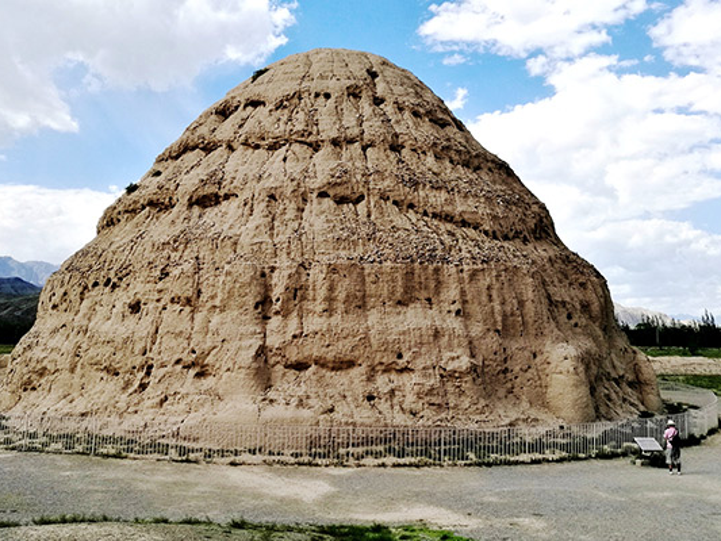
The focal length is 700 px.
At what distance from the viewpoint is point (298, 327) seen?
24634 millimetres

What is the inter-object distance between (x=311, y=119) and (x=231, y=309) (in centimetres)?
1015

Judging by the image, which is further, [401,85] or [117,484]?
[401,85]

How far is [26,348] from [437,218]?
1806 cm

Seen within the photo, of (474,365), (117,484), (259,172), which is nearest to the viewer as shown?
(117,484)

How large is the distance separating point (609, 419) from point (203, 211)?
18007 millimetres

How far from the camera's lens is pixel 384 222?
89.8 ft

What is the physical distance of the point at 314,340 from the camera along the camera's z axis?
24.3m

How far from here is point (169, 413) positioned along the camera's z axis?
23.6 meters

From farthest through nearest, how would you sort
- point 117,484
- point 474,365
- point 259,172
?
point 259,172 → point 474,365 → point 117,484

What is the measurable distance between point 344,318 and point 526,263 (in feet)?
26.2

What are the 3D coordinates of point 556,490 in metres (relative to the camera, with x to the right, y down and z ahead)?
(5.00, 5.60, 17.63)

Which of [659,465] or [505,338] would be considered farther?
[505,338]

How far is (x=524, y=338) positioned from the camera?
25.9 m

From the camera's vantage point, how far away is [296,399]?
2310 centimetres

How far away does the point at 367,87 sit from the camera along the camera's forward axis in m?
32.6

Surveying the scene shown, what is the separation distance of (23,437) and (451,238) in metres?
16.7

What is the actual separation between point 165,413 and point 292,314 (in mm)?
5414

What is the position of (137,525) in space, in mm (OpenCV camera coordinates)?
(-4192, 4792, 13234)

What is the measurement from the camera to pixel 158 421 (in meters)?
23.4

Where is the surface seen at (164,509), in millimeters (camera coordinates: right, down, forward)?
(-4335, 5281, 15559)

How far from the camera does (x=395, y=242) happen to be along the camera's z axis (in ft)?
86.3

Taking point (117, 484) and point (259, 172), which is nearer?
point (117, 484)
